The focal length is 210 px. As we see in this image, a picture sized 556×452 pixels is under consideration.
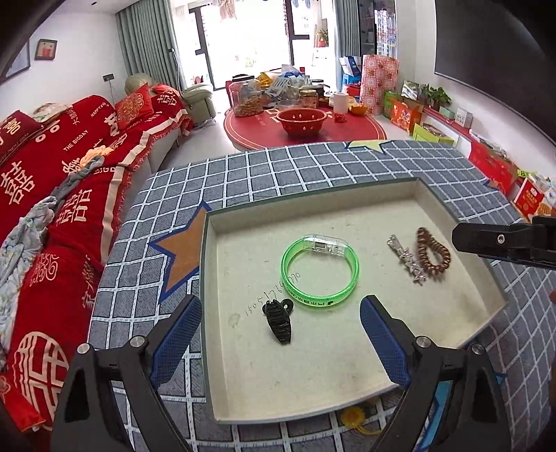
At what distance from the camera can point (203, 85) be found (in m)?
2.22

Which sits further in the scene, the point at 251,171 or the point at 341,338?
the point at 251,171

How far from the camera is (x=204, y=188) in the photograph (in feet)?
1.09

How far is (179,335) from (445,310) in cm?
22.9

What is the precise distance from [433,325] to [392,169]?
0.891 feet

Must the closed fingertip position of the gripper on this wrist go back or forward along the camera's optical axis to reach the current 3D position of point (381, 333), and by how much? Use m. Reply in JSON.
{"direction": "back", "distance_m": 0.051}

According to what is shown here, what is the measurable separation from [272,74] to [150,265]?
58.63 inches

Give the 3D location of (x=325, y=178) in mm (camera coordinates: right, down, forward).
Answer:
(69, -91, 317)

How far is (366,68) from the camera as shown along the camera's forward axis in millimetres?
1719

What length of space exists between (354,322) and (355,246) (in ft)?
0.28

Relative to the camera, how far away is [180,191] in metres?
0.34

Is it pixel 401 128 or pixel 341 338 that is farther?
pixel 401 128

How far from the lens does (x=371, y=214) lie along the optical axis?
255 mm

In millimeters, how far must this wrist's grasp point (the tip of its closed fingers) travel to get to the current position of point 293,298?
66

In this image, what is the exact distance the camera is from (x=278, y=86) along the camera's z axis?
98.2cm

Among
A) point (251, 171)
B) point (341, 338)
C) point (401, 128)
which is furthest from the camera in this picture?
point (401, 128)

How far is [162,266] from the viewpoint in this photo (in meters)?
0.23

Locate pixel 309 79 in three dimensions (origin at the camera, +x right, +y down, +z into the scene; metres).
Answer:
(0.179, -0.965, 1.043)

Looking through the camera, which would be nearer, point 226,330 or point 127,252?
point 226,330

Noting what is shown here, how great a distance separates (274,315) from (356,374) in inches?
3.36

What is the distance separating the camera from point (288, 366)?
153mm

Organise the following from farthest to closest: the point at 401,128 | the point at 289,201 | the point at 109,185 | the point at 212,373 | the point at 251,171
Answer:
the point at 401,128
the point at 109,185
the point at 251,171
the point at 289,201
the point at 212,373

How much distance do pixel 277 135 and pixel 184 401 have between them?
793 mm

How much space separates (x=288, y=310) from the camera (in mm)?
180

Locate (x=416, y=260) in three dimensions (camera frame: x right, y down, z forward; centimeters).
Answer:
(14.9, 2.5, 20.1)

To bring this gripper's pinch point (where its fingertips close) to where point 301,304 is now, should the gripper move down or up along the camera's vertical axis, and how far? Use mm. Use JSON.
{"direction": "down", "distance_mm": 25}

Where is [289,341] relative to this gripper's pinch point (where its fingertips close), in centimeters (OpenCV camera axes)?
(0.8, 5.2, 3.5)
